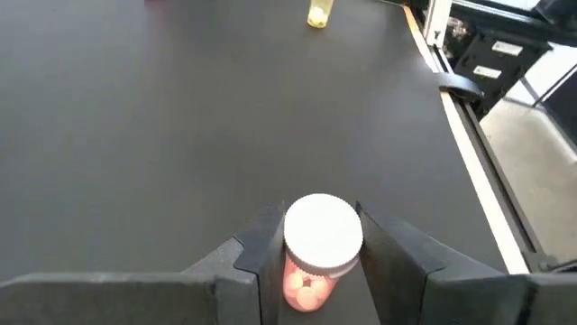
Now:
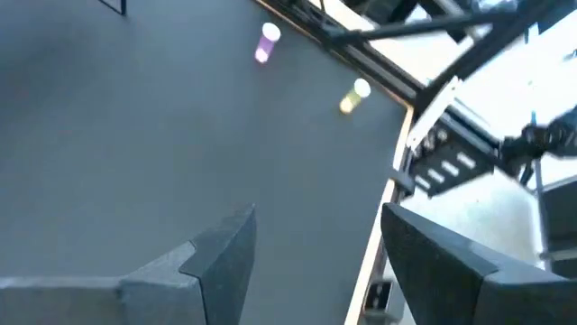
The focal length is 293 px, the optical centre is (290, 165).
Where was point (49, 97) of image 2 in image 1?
out of view
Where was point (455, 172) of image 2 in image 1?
[495, 75]
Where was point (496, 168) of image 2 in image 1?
[552, 43]
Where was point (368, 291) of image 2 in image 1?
hidden
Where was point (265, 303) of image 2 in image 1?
out of view
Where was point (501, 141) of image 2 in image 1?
[535, 7]
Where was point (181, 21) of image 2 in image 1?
out of view
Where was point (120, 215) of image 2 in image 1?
out of view
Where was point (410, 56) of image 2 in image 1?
out of view
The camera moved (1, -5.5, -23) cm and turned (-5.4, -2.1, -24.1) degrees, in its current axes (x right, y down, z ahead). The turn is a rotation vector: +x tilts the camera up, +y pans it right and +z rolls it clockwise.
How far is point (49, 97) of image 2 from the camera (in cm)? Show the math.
In image 1: out of view, so can't triangulate
Estimated depth ~ 35.4 cm
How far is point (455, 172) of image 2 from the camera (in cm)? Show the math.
In image 1: (495, 75)
Lens distortion: small
Corrected for the turn = (495, 75) rotated by (5.4, 2.1, 24.1) degrees = (541, 142)
Parallax in x = 541 - 455 = 86 px
Pixels from centre = 541 - 290 = 251 px
Depth = (focal length * move right - pixels from centre * move ahead) / parallax = (293 * 1 - 251 * (-23)) / 86 = (293 - (-5773)) / 86 = 6066 / 86 = 70.5 cm
